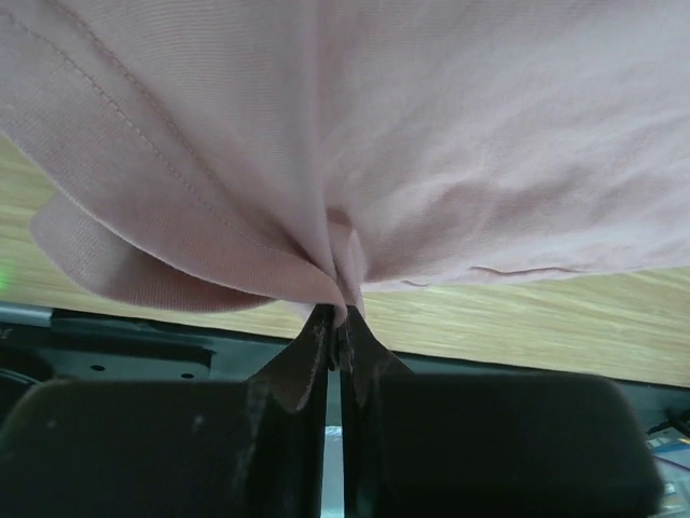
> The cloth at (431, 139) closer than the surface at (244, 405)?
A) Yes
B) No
B)
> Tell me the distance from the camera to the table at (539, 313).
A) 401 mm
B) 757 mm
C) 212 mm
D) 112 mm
C)
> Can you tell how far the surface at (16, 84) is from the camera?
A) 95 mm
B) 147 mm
A)
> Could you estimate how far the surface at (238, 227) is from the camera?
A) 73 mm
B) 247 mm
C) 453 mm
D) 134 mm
D)
